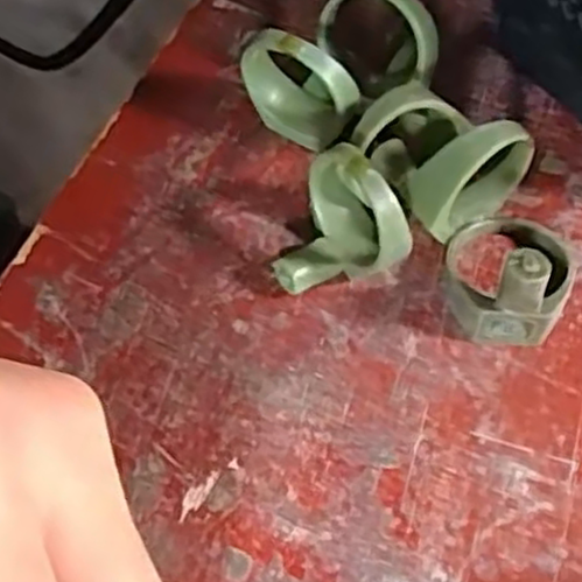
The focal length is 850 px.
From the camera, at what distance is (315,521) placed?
0.525ft

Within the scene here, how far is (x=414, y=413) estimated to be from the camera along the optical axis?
0.168 meters

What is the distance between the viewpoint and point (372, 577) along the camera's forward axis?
0.507 ft

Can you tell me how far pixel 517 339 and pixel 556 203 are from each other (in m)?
0.036

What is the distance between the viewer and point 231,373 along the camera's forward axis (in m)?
0.174

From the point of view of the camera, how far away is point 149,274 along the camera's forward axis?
0.186 metres

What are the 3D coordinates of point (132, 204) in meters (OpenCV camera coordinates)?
(-0.036, -0.019, 0.194)

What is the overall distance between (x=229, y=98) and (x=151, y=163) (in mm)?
25

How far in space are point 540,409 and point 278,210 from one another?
0.072 m

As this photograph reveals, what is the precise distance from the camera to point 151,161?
19.8 centimetres

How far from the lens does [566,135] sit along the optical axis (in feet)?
0.644

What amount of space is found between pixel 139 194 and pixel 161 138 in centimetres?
1.6

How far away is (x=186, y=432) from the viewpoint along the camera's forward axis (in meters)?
0.170

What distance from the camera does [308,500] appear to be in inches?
6.37

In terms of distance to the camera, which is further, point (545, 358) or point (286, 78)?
point (286, 78)

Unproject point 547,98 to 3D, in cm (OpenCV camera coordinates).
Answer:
(6.2, -4.6, 20.1)

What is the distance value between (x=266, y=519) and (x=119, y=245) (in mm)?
69

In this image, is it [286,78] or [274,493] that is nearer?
[274,493]

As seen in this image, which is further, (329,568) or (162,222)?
(162,222)

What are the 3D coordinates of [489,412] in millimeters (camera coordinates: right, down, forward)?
(40, 24, 167)

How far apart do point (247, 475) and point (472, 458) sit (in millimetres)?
44
